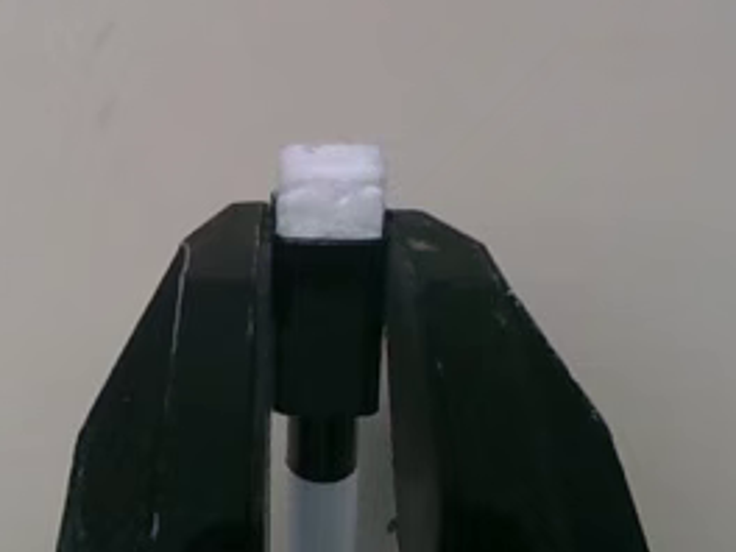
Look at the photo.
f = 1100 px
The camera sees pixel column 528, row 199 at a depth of 22.0cm.
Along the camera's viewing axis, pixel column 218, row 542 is 8.0cm out.
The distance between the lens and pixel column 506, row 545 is 8.4cm.
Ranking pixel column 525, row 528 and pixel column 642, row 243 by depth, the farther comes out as pixel column 642, row 243.
